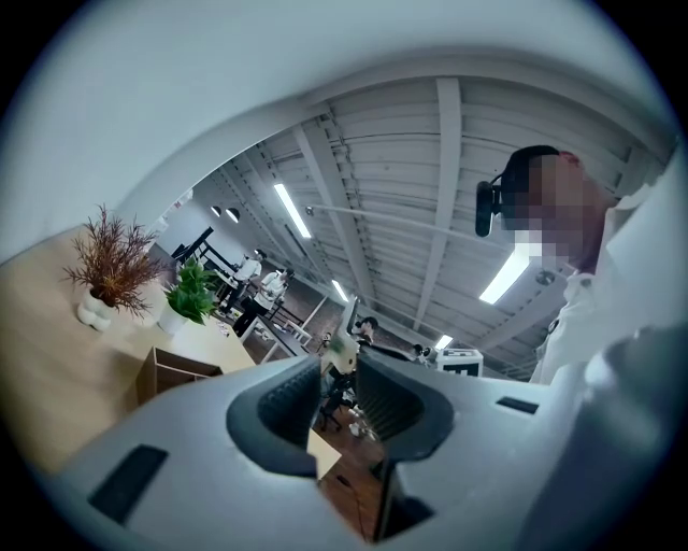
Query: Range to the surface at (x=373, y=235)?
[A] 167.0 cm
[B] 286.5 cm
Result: [B] 286.5 cm
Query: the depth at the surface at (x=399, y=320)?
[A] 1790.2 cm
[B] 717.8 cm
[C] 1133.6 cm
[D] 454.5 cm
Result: [D] 454.5 cm
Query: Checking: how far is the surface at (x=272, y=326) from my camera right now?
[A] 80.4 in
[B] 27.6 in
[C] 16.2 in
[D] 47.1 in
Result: [A] 80.4 in
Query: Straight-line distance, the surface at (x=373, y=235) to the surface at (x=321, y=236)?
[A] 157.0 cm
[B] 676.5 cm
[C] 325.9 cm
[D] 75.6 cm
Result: [A] 157.0 cm
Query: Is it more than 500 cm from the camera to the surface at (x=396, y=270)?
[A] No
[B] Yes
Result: [A] No
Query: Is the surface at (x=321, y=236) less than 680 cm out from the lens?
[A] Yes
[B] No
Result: [A] Yes
